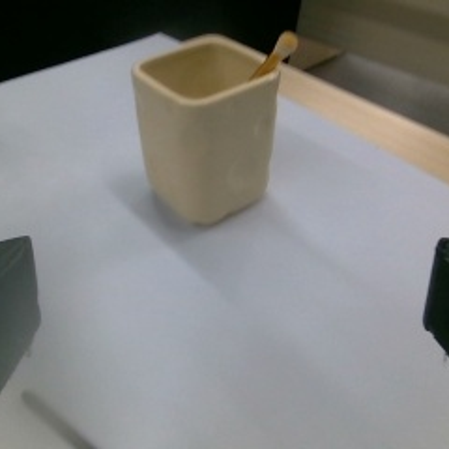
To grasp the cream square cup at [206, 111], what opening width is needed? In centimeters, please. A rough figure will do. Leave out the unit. 10
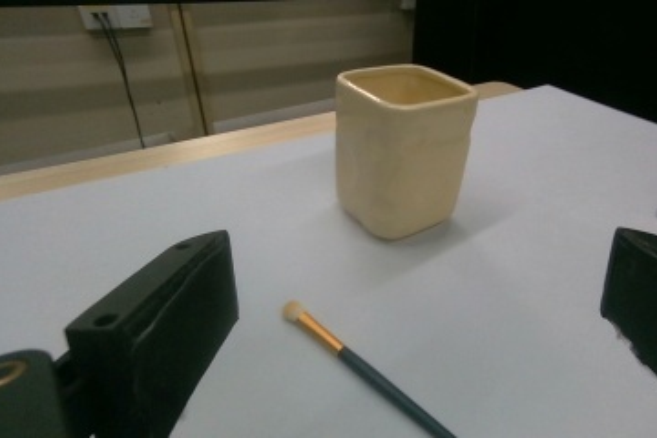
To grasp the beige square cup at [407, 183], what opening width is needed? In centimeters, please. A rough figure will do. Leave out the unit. 10
